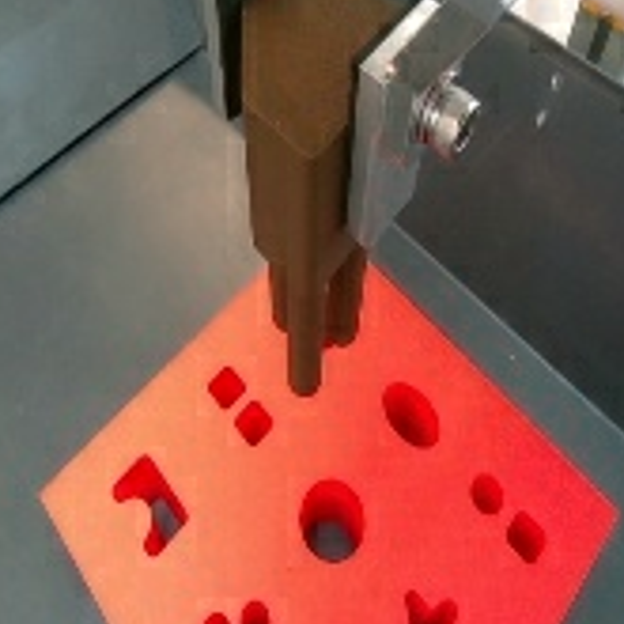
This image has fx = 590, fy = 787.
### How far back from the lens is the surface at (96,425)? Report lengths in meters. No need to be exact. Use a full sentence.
Looking through the camera, the surface at (96,425) is about 0.40 meters away.

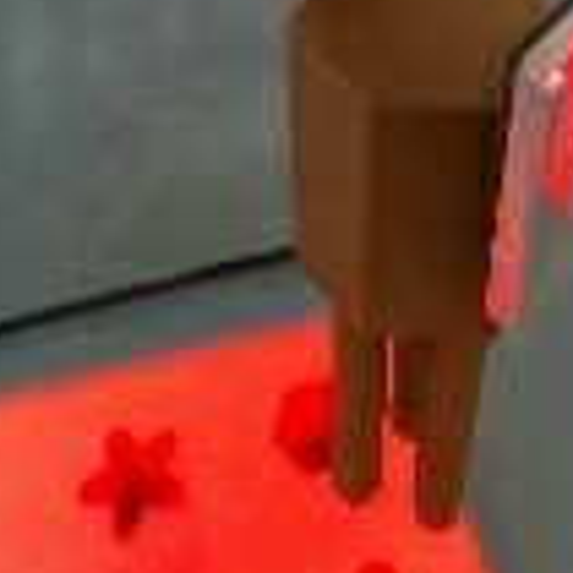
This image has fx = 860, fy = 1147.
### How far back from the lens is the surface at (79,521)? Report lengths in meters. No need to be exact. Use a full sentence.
Looking through the camera, the surface at (79,521) is about 0.31 meters away.

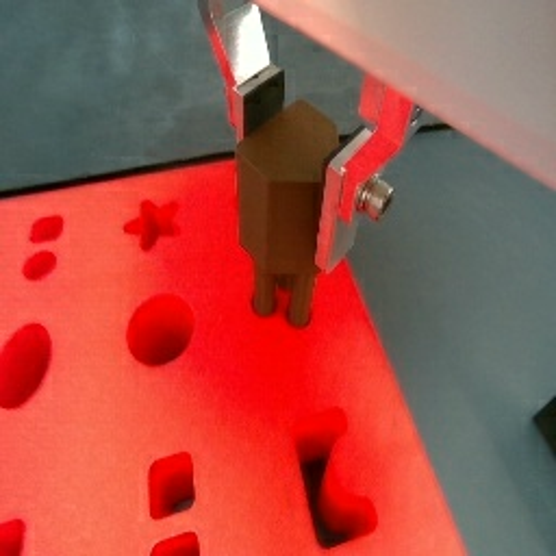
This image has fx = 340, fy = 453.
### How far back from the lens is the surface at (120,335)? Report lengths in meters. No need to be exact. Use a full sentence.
Looking through the camera, the surface at (120,335) is about 0.18 meters away.

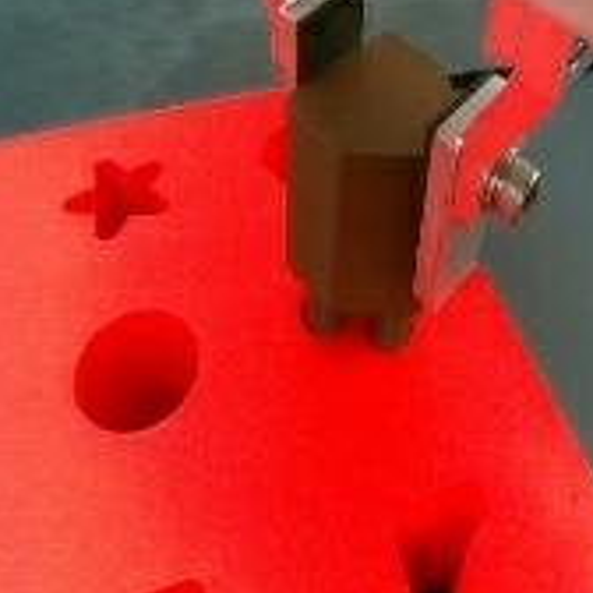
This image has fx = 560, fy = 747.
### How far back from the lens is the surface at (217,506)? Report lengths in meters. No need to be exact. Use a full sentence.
Looking through the camera, the surface at (217,506) is about 0.14 meters away.

